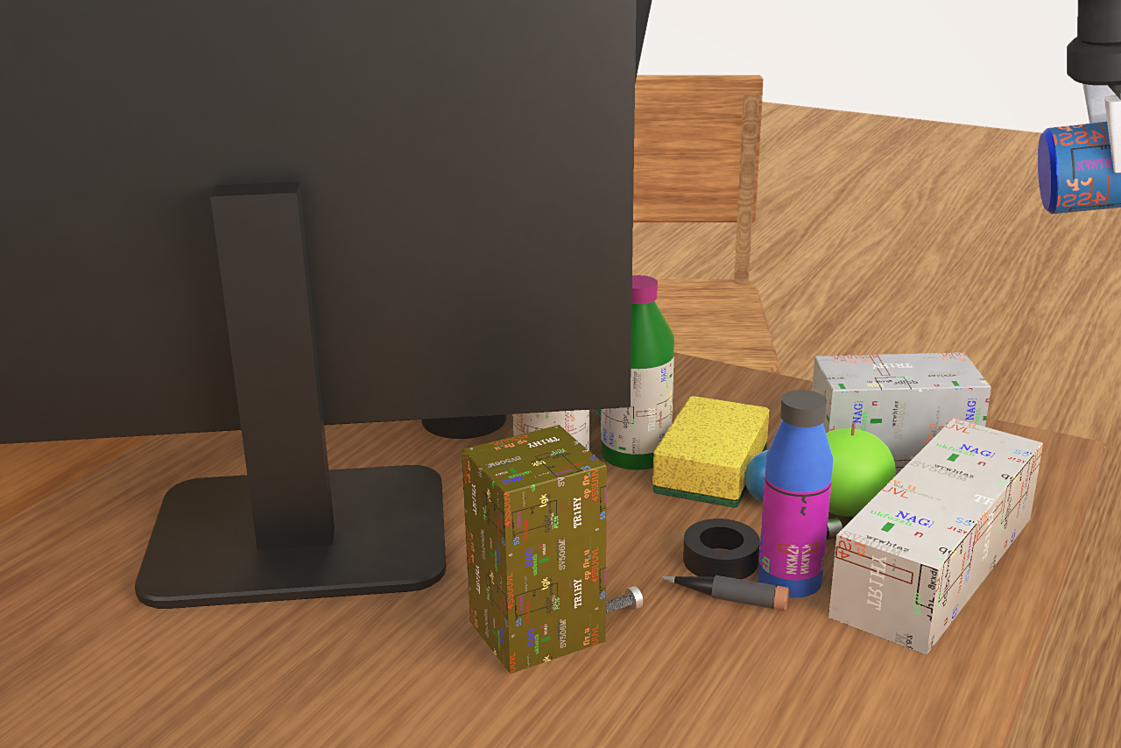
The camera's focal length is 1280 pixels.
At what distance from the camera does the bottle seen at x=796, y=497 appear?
34.0 in.

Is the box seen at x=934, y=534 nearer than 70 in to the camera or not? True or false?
True.

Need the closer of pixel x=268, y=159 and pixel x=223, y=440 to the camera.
Pixel x=268, y=159.

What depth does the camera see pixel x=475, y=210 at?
34.6 in.

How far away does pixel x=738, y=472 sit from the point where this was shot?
39.1 in.

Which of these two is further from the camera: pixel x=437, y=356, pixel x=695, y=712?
Pixel x=437, y=356.

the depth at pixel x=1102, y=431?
112.4 in.

